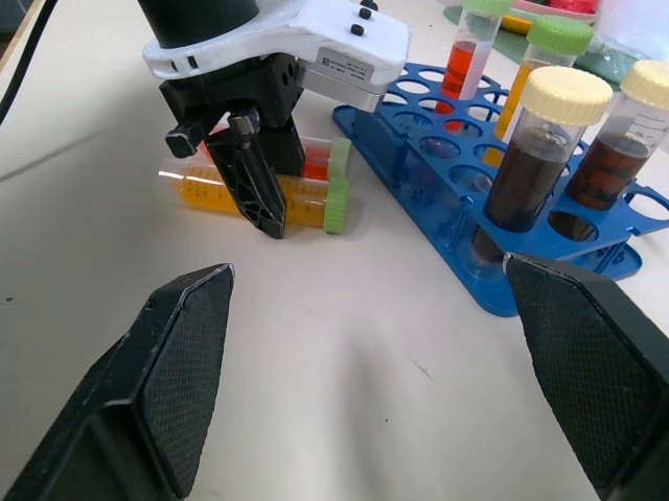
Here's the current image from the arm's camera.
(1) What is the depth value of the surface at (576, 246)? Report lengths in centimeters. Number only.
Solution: 21.0
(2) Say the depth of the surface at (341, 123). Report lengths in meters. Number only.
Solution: 0.350
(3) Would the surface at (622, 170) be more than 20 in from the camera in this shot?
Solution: No
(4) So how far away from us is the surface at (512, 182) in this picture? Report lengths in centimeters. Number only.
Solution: 19.7
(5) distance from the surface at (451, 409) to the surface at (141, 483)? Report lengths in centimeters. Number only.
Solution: 15.0
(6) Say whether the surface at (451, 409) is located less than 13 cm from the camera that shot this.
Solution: No
